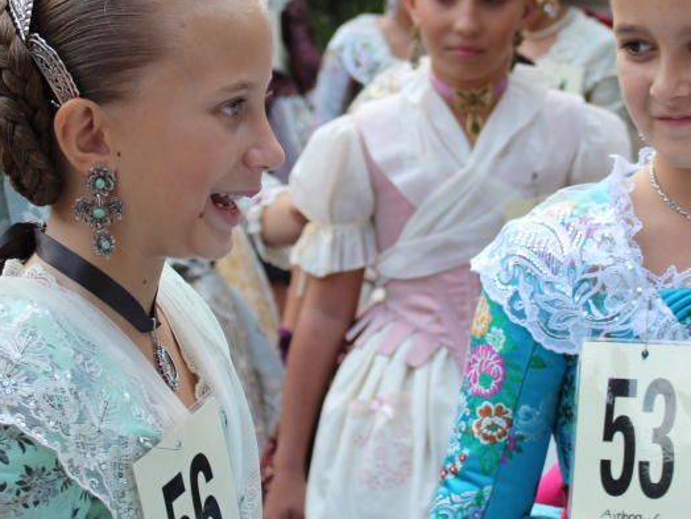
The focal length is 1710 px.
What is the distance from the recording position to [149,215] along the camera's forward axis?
215 centimetres

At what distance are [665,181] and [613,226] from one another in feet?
0.43

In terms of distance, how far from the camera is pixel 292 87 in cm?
726

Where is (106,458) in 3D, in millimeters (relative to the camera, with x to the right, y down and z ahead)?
(-278, 232, 2031)

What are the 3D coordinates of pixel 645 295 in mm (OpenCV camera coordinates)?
(432, 52, 2449)

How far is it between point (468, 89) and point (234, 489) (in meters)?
1.89

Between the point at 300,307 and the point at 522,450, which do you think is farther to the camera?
the point at 300,307

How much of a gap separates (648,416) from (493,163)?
1.54 metres

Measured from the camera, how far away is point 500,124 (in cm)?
391

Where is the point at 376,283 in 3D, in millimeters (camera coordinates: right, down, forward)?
(73, 56, 4060)

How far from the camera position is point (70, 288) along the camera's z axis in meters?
2.17

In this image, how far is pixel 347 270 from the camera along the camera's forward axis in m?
3.85

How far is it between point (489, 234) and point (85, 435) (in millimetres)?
1951

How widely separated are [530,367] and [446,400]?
136cm

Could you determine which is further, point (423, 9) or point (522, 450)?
point (423, 9)

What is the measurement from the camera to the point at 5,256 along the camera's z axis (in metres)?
2.21

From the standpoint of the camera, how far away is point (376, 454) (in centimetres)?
380

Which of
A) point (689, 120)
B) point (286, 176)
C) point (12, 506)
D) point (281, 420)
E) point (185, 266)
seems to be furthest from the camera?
point (286, 176)

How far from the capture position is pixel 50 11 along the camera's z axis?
2.14 meters

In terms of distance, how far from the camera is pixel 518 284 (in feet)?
8.11

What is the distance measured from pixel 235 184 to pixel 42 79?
0.27 meters

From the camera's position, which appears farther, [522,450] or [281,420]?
[281,420]

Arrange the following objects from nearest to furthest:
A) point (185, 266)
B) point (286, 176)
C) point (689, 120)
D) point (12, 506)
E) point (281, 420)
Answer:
point (12, 506), point (689, 120), point (281, 420), point (185, 266), point (286, 176)
